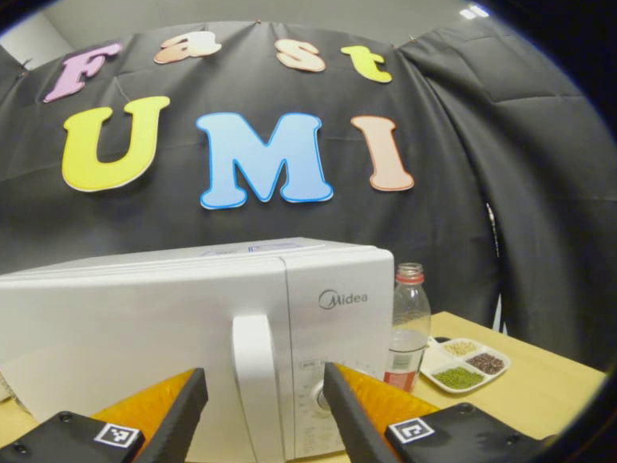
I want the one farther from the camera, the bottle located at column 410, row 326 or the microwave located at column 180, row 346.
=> bottle
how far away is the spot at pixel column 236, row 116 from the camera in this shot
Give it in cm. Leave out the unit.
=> 65.4
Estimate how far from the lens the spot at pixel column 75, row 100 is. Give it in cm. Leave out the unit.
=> 47.3
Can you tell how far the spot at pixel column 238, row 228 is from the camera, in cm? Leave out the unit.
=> 62.2
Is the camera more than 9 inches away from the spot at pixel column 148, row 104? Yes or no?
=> yes
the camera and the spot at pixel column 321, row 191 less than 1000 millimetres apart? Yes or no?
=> yes
